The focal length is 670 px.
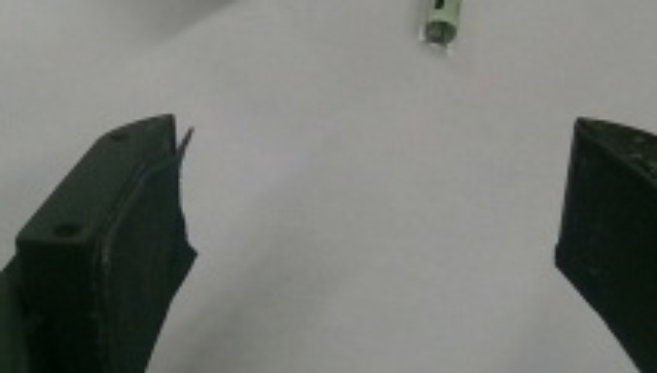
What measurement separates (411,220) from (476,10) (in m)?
0.092

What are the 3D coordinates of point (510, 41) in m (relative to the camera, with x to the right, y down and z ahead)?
(0.060, -0.048, 0.223)

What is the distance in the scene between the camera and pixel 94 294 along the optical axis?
0.068 metres

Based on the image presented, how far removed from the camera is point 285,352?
0.144m

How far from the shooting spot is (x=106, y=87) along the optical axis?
0.544 ft

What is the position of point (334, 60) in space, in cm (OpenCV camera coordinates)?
(0.2, -3.7, 19.4)

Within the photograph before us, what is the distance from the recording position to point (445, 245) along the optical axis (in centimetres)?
17.1

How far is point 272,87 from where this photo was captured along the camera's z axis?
7.16 inches

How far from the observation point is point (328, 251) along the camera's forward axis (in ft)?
0.526

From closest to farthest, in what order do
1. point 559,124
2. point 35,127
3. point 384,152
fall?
point 35,127 < point 384,152 < point 559,124

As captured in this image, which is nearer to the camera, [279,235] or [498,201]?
[279,235]

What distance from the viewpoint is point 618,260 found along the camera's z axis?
0.298 feet

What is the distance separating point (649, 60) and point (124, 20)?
181 mm

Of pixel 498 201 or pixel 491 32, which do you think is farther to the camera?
pixel 491 32

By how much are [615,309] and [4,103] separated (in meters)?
0.136

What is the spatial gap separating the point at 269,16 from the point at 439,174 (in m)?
0.068

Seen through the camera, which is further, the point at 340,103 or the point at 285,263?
the point at 340,103

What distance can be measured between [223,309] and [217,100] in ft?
0.188

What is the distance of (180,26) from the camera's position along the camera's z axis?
0.603 feet

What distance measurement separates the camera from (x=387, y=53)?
0.202m

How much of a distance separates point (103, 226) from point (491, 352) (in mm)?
114

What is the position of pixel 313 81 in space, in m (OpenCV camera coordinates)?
(-0.004, -0.030, 0.188)

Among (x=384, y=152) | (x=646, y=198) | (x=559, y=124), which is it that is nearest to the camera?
(x=646, y=198)
